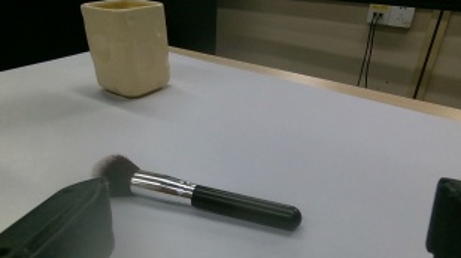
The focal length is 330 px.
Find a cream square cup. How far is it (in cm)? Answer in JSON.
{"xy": [124, 21], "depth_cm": 37.4}
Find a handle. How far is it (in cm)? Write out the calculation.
Position in the image: (269, 214)
Edge pixels: (193, 196), (301, 220)
Apparent size = √((301 - 193)² + (220 - 196)²) = 111 px
Actual size ≈ 7.9 cm
Depth = focal length · actual size / apparent size = 330 · 7.9 / 111 = 23.5 cm
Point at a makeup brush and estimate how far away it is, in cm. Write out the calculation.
Position in the image: (132, 181)
Edge pixels: (94, 168), (294, 228)
Apparent size = √((294 - 94)² + (228 - 168)²) = 209 px
Actual size ≈ 15.9 cm
Depth = focal length · actual size / apparent size = 330 · 15.9 / 209 = 25.1 cm
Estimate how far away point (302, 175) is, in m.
0.29
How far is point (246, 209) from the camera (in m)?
0.23
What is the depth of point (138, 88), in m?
0.42
